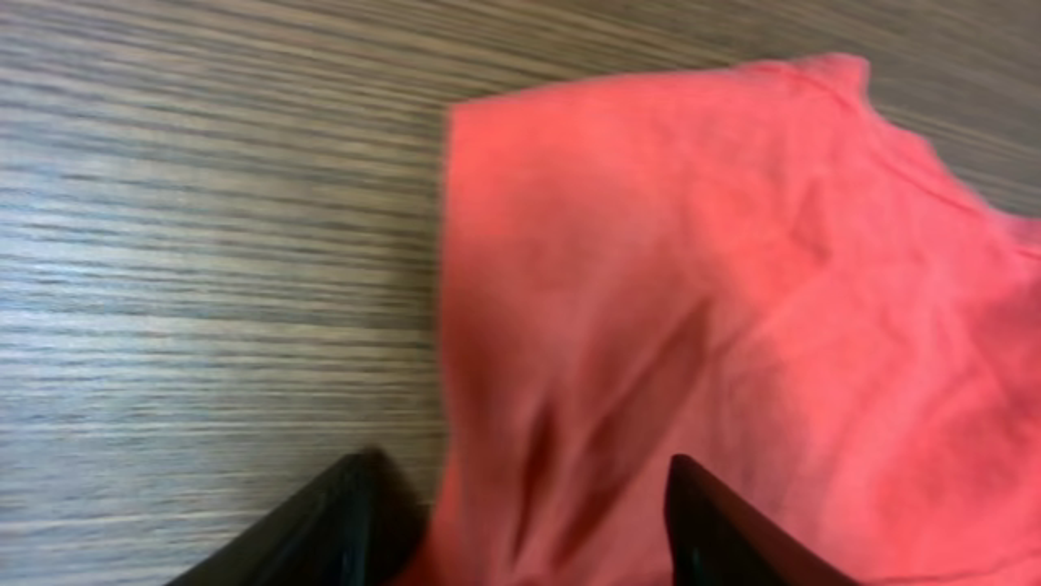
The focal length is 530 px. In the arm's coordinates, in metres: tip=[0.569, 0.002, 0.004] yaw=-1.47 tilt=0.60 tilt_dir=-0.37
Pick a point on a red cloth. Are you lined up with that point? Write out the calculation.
Red cloth: at (742, 292)
Where the gripper would land if lowered vertically: (495, 462)
Error right in the image ≈ 0.062 m
Error up in the image ≈ 0.037 m
Image right, in the arm's axes = (cos(yaw), sin(yaw)) = (cos(-1.47), sin(-1.47)) = (0.101, -0.995)
Image up, in the arm's axes = (-sin(yaw), cos(yaw)) = (0.995, 0.101)
Move = error right × image right + error up × image up = 0.062 × (0.101, -0.995) + 0.037 × (0.995, 0.101) = (0.043, -0.058) m
New position = tip + move = (0.569, 0.002) + (0.043, -0.058) = (0.612, -0.056) m
Length of the move = √(0.043² + (-0.058)²) = 0.072 m
Lined up (within 0.02 m)? 0.072 ≥ 0.02, so no
